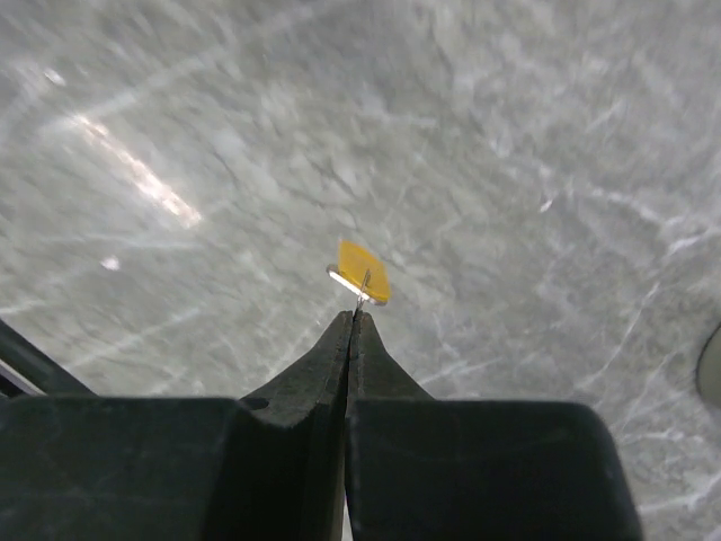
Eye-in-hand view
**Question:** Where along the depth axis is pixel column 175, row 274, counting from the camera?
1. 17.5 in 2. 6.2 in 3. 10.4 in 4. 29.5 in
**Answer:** 3

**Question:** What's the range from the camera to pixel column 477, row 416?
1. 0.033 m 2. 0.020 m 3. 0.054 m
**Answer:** 1

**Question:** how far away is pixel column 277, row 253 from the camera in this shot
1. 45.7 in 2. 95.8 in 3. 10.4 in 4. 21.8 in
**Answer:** 3

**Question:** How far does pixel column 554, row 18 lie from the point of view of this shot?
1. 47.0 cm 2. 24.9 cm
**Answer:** 2

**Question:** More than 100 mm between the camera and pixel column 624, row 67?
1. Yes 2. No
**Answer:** 1

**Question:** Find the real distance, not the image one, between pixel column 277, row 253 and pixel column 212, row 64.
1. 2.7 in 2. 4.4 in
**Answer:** 2

